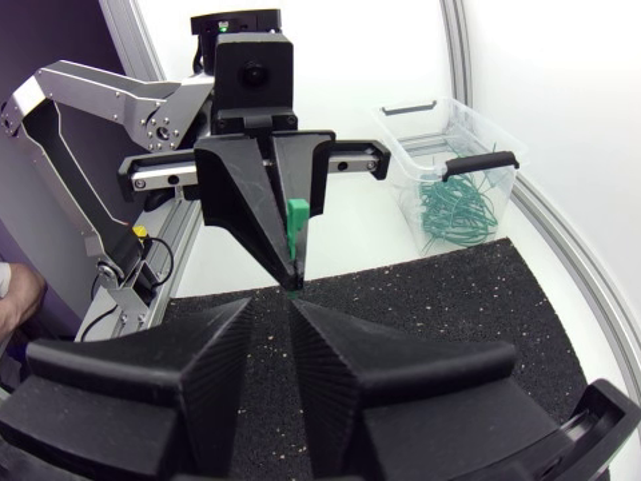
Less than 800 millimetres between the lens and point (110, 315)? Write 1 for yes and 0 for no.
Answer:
1
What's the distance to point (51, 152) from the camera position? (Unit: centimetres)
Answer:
Around 27.1 centimetres
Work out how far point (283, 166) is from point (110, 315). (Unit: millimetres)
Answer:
Around 552 millimetres
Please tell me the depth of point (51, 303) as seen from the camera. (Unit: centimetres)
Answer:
Around 110.7 centimetres
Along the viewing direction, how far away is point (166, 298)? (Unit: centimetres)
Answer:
Around 47.1 centimetres
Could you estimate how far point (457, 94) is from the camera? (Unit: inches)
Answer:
Around 25.1 inches
